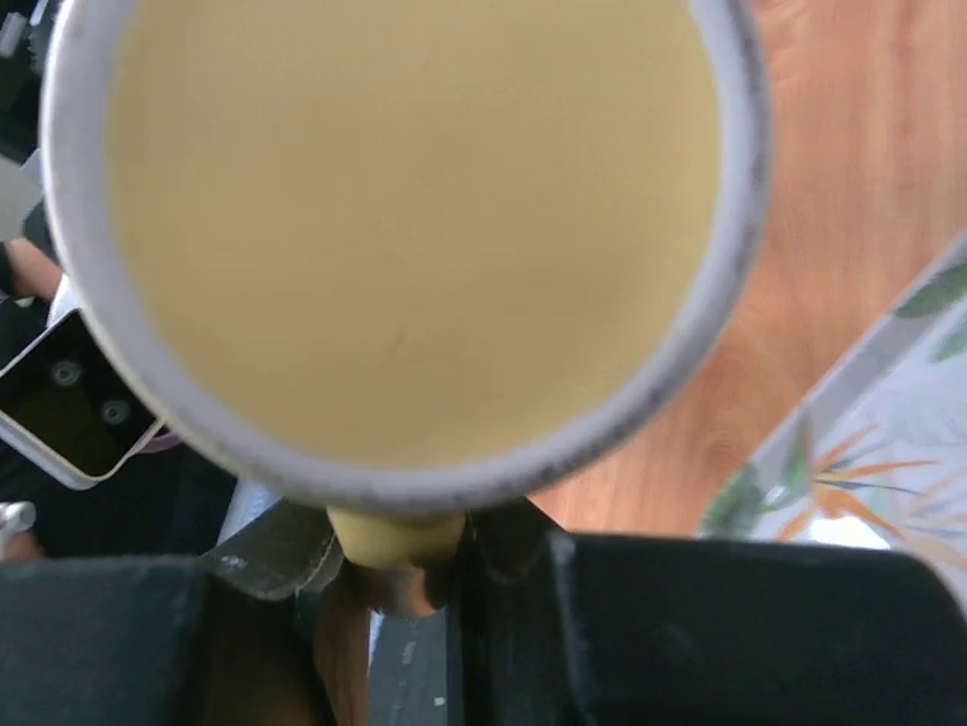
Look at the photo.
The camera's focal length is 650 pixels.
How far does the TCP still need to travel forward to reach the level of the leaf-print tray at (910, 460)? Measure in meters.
0.066
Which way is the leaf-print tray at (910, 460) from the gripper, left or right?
right
